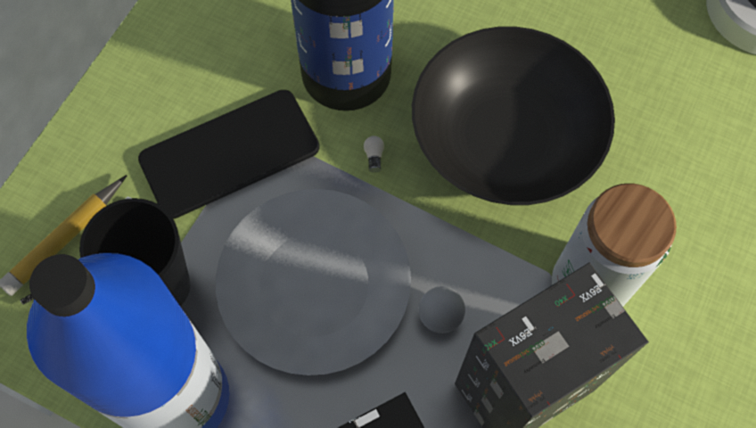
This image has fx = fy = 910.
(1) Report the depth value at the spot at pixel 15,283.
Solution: 0.788 metres
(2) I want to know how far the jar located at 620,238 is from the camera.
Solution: 0.659 metres
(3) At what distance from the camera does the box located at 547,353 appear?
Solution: 0.609 metres
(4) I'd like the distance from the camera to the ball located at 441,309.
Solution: 0.754 metres
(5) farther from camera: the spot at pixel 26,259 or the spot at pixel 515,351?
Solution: The spot at pixel 26,259
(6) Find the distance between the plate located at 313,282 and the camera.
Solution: 0.799 metres
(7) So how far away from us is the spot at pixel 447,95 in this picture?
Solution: 0.858 metres
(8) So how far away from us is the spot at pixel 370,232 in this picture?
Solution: 0.807 metres
